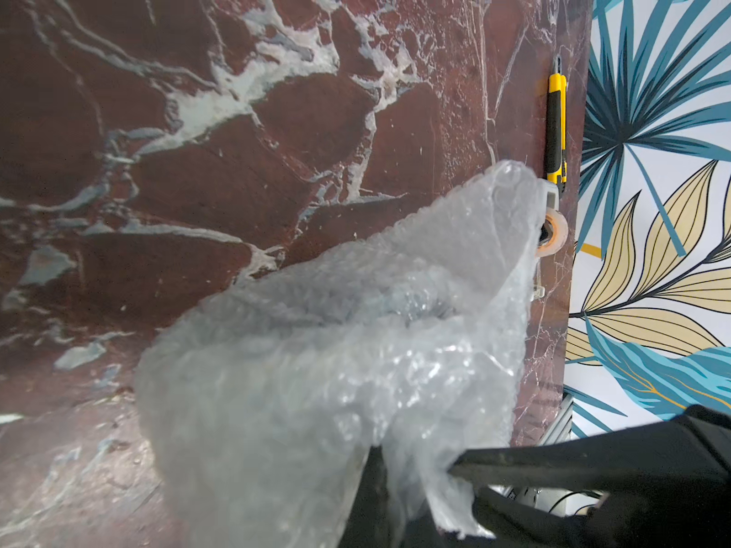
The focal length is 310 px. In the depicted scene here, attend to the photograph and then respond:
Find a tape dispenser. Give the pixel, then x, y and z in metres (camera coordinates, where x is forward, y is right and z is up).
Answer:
[552,232], at (0.281, 0.180, 0.037)

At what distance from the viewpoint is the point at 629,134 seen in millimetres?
485

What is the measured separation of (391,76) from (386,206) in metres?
0.079

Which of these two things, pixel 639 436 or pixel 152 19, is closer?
pixel 639 436

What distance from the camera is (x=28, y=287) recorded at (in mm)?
111

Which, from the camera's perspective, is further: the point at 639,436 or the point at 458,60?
the point at 458,60

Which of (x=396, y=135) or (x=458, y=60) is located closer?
(x=396, y=135)

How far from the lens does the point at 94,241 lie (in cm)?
12.0

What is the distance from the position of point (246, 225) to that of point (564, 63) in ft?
1.566

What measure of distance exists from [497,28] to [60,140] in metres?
0.330

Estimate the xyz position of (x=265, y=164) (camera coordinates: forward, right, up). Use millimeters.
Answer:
(156, -49, 50)

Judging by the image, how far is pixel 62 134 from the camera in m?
0.112

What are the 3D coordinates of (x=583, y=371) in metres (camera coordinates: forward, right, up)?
(0.587, 0.441, -0.184)

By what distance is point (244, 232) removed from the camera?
6.03 inches

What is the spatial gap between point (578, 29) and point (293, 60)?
1.594 ft

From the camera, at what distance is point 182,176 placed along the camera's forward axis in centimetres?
13.4

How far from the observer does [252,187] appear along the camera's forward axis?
6.03 inches

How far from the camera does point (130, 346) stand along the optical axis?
5.11 inches
